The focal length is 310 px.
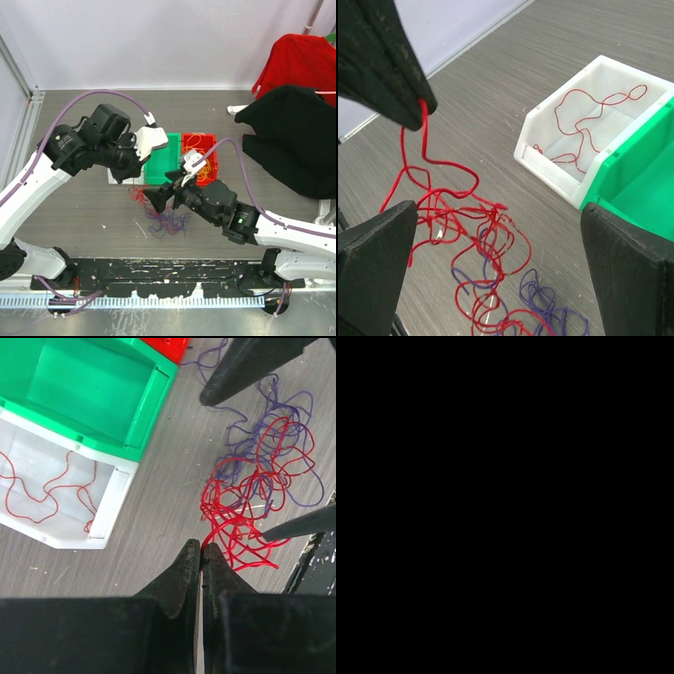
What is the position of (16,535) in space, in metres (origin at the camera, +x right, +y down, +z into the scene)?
(-0.209, 0.041, 0.463)

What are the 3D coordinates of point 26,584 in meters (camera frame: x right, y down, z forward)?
(-0.202, 0.112, 0.475)

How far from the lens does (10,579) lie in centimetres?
47.8

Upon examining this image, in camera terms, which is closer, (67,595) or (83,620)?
(83,620)

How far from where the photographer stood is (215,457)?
1.308 feet

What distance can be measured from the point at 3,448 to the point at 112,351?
0.18 meters

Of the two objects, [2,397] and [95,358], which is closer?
[2,397]

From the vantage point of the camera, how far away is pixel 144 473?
41.8 cm

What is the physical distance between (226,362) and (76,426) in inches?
9.98

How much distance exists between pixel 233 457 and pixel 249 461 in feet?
0.07

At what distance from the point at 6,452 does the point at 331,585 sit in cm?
46.6

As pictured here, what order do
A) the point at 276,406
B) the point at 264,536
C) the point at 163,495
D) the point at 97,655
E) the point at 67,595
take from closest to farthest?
the point at 97,655, the point at 264,536, the point at 276,406, the point at 163,495, the point at 67,595

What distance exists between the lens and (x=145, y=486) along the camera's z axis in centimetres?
42.0

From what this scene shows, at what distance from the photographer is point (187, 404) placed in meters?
0.39

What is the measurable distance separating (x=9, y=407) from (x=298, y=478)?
342mm

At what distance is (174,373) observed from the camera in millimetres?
358

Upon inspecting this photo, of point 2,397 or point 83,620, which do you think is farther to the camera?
point 2,397

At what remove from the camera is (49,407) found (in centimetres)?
41.7

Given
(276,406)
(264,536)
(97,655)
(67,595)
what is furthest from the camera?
(67,595)

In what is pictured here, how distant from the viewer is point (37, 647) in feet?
0.11

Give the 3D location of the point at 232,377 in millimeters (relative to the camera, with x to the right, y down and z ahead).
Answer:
(34, -68, 162)

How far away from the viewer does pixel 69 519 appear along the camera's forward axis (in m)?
0.43

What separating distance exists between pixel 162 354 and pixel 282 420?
16.3 centimetres
